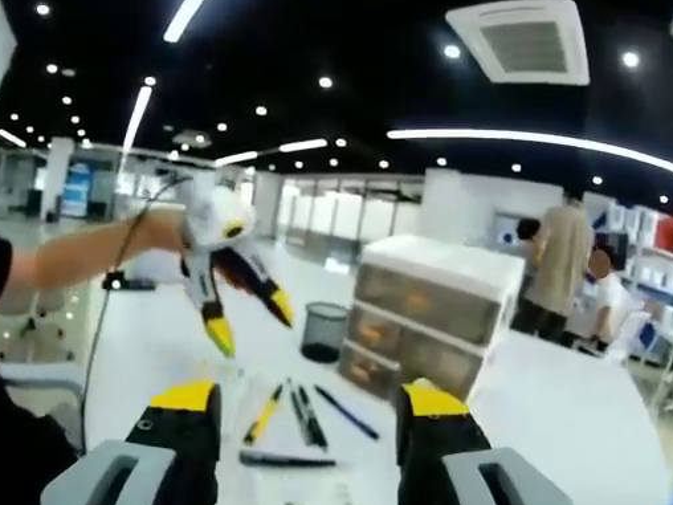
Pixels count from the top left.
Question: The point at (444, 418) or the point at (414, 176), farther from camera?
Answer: The point at (414, 176).

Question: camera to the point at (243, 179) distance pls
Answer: About 16.4 ft.

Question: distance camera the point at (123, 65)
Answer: About 7.2 ft.

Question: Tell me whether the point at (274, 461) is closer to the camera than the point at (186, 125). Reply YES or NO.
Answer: YES.

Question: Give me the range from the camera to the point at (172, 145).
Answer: About 15.8 ft.

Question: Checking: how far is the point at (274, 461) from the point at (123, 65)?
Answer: About 13.6 ft.

